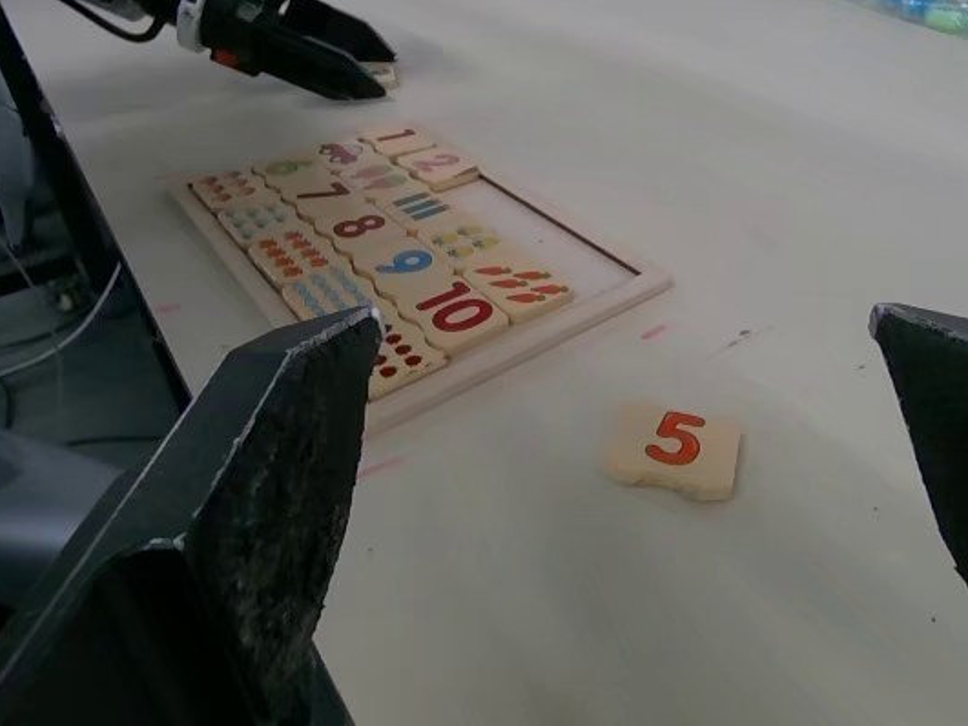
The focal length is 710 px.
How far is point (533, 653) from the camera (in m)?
0.154
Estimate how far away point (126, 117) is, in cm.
40.3
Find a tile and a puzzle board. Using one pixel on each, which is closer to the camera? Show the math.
Tile: at (666, 447), depth ≈ 20.0 cm
Puzzle board: at (480, 274), depth ≈ 26.8 cm
Depths: 20.0 < 26.8
Closer: tile
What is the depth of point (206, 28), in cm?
39.3
